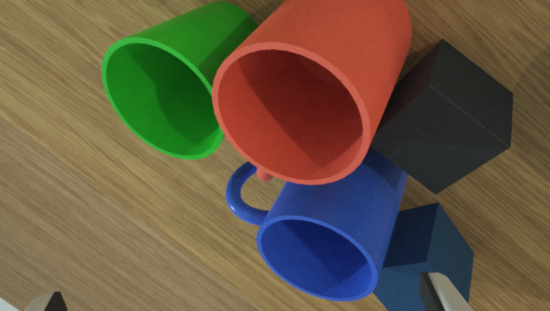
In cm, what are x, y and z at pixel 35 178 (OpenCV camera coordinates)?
(-114.3, 11.0, 208.4)

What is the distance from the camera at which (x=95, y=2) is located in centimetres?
30.9

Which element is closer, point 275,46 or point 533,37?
point 275,46

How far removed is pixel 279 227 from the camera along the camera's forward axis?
281mm

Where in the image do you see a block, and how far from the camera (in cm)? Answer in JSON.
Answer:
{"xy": [445, 119], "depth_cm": 20.2}

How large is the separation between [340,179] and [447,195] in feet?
0.30

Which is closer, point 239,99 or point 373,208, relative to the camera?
point 239,99

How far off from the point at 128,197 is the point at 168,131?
0.751ft

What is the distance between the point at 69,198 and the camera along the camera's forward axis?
6.810 ft

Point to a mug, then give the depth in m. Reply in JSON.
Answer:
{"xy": [302, 96], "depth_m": 0.253}

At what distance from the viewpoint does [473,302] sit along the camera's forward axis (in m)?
0.35

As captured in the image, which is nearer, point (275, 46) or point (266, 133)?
point (275, 46)

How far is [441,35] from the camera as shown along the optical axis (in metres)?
0.23

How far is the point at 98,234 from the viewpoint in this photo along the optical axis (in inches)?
86.48

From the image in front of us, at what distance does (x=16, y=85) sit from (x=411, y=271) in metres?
0.39

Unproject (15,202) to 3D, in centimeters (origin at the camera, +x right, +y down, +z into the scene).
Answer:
(-141.0, 25.6, 237.1)

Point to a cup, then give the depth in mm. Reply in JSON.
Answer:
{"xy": [170, 85], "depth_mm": 277}

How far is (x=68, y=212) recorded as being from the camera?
2.17 m

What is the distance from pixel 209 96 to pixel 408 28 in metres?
0.13

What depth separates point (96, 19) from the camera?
320 millimetres
